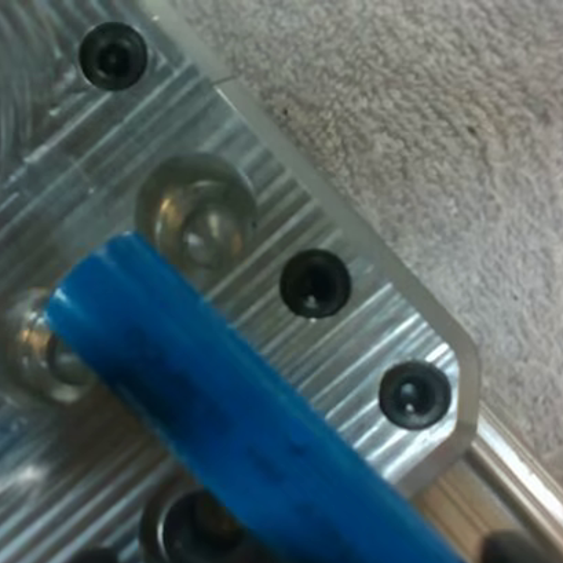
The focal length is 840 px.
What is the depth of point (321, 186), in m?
0.127
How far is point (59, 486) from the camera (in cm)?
12.6
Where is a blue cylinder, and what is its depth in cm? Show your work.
Location: (249, 437)
Edges: (211, 490), (303, 399)
Apparent size = sqrt((303 - 211)^2 + (490 - 399)^2) = 129 px
Physical size: about 1.7 cm
Distance from the camera = focal length * physical size / apparent size = 840 * 1.7 / 129 = 11.1 cm
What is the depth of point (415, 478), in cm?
12.4
